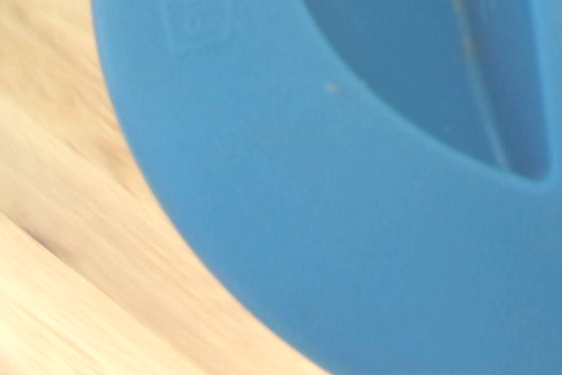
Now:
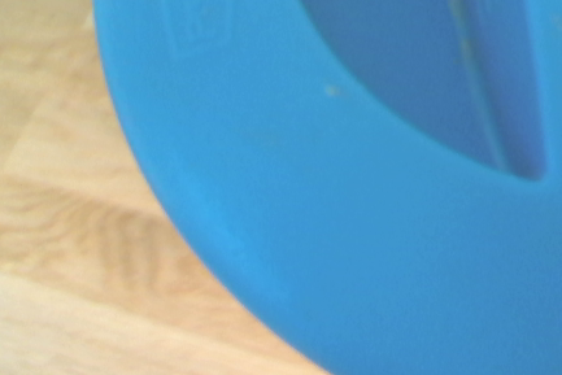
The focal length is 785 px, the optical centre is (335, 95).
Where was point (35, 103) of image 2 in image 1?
out of view
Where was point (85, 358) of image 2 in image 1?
out of view
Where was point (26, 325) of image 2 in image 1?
out of view
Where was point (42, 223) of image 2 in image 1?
out of view
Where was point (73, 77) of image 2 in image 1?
out of view
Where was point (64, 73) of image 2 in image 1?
out of view
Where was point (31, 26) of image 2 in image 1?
out of view
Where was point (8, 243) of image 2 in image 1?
out of view
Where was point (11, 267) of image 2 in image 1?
out of view
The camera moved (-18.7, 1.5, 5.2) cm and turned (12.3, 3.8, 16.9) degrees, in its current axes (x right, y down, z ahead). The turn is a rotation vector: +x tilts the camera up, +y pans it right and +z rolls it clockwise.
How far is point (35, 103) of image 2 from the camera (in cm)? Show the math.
Match in image 1: out of view, so can't triangulate
Depth by eye ≈ 42.8 cm
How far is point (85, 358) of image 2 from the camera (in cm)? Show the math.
Match in image 1: out of view, so can't triangulate
Depth by eye ≈ 36.5 cm
